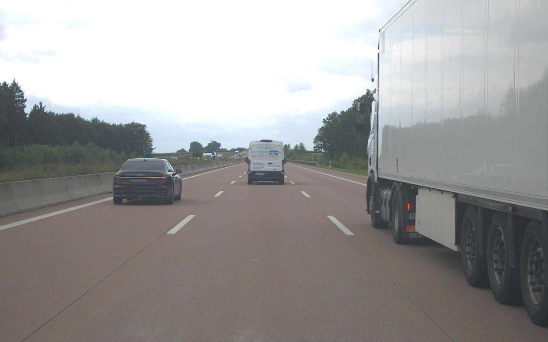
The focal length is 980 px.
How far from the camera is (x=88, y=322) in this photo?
898 cm

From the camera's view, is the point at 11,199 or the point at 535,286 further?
the point at 11,199

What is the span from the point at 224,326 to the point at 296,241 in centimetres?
865

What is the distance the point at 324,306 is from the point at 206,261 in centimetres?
444

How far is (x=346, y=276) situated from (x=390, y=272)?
781 mm

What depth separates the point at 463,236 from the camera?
479 inches

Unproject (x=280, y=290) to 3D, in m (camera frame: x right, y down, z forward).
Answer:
(0.09, 1.39, 11.08)

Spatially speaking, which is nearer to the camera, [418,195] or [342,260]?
[342,260]

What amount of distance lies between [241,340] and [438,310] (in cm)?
257

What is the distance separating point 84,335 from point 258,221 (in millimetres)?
14253

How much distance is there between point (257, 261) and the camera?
46.9 ft

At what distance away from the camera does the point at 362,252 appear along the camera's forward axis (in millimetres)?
15538

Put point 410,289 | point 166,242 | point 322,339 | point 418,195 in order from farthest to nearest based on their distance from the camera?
point 166,242 > point 418,195 > point 410,289 > point 322,339

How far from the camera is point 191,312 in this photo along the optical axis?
9.56 meters

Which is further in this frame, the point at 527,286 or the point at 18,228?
the point at 18,228

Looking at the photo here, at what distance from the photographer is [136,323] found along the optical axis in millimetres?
8880

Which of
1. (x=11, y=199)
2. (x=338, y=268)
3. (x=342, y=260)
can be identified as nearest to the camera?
(x=338, y=268)

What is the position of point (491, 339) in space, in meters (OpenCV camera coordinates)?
(1.85, 1.45, 8.25)

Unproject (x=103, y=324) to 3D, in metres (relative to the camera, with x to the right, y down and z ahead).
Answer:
(-1.53, 1.42, 8.87)

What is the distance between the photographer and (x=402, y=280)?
12.2 meters

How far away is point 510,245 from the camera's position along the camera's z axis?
986cm

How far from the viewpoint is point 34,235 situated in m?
18.3

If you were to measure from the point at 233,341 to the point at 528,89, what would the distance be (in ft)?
11.4
